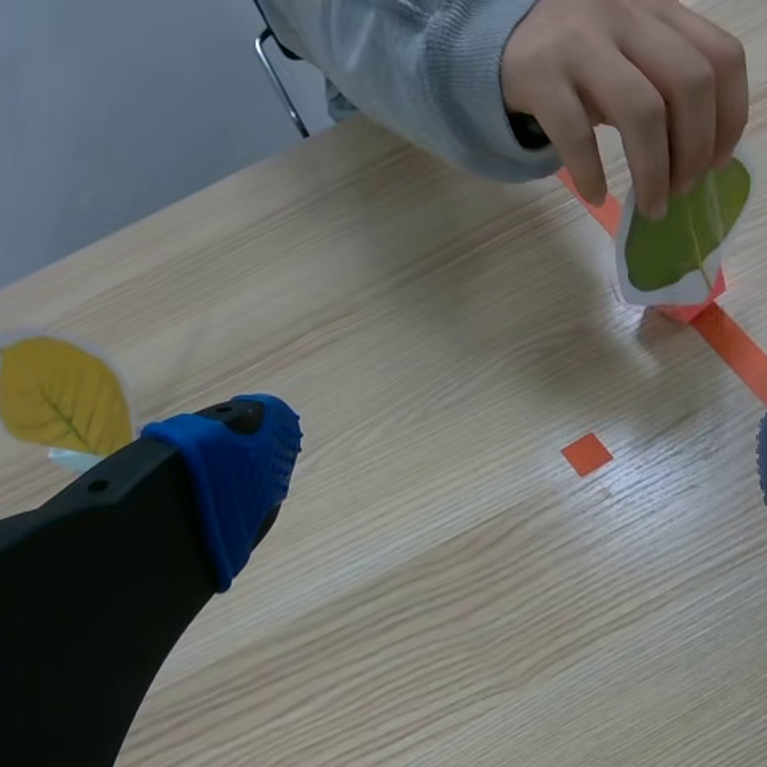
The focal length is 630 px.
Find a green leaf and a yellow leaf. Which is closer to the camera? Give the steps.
Green leaf: at (668, 248), depth: about 30.4 cm
Yellow leaf: at (61, 398), depth: about 33.6 cm
Compare the depths: 30.4 < 33.6
Answer: green leaf
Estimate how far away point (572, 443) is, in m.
0.335
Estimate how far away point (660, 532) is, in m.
0.299
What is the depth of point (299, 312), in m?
0.433
